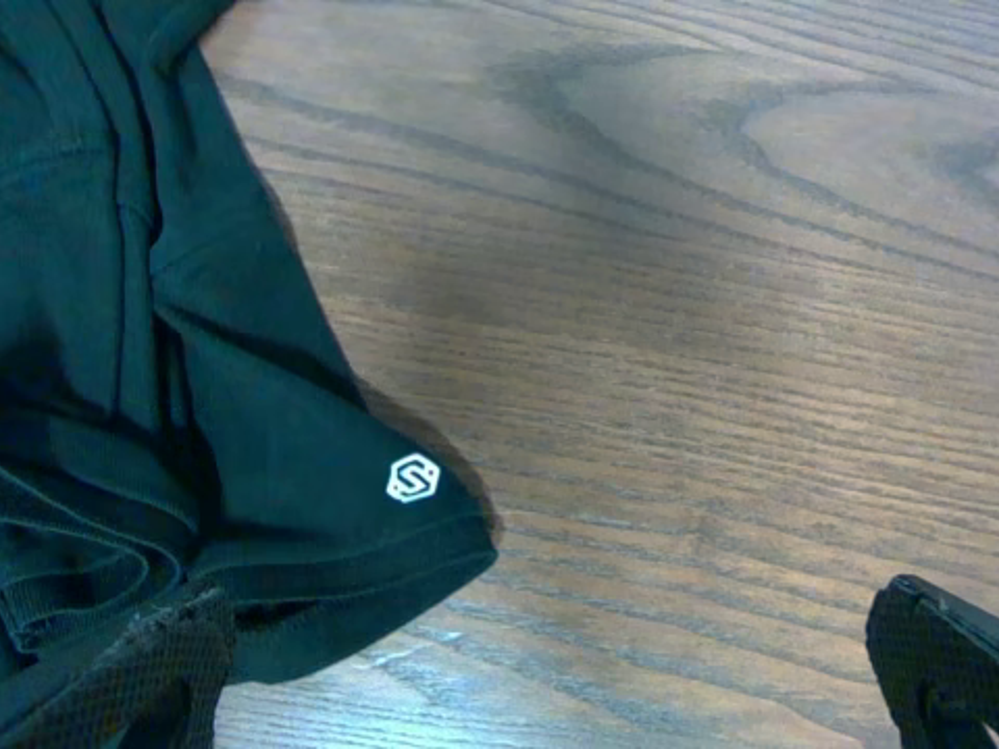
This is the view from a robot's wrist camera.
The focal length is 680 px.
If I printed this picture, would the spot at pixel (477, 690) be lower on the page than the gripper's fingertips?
yes
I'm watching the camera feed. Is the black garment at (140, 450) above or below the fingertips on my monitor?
above
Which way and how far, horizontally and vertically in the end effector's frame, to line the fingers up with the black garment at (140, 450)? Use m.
left by 0.135 meters, down by 0.047 meters
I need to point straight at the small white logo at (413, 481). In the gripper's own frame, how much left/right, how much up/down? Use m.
left by 0.049 meters, down by 0.066 meters
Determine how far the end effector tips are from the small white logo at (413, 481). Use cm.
about 15.2 centimeters
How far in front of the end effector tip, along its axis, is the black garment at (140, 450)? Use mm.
about 116 millimeters
